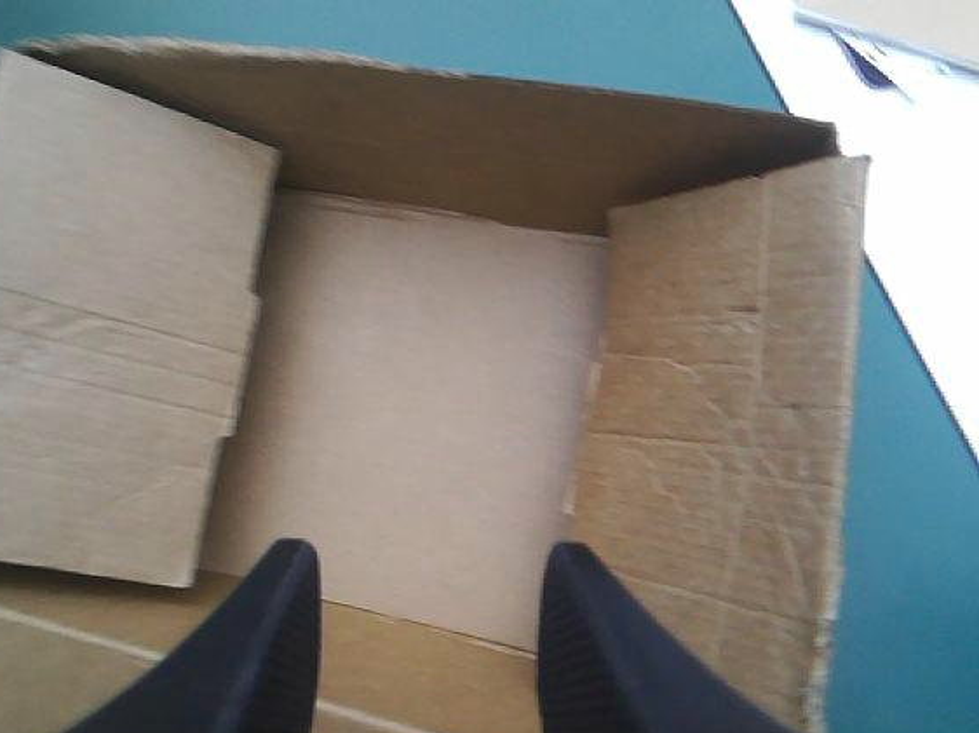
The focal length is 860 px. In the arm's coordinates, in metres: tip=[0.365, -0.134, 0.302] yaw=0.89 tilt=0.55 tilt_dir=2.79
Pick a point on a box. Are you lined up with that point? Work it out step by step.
Box: pixel (434, 326)
Spot straight below the gripper: (532, 546)
Offset right in the picture: about -0.042 m
Offset up in the picture: about 0.093 m
Picture right, in the arm's axes = (cos(yaw), sin(yaw)) = (cos(0.89), sin(0.89)) = (0.629, 0.777)
Picture up, in the arm's axes = (-sin(yaw), cos(yaw)) = (-0.777, 0.629)
Move = offset right * picture right + offset up * picture up = -0.042 * (0.629, 0.777) + 0.093 * (-0.777, 0.629) = (-0.099, 0.026) m
New position = tip + move = (0.365, -0.134) + (-0.099, 0.026) = (0.266, -0.108) m
Length of the move = sqrt((-0.099)^2 + 0.026^2) = 0.102 m
Lined up (within 0.02 m)? 0.102 >= 0.02, so no
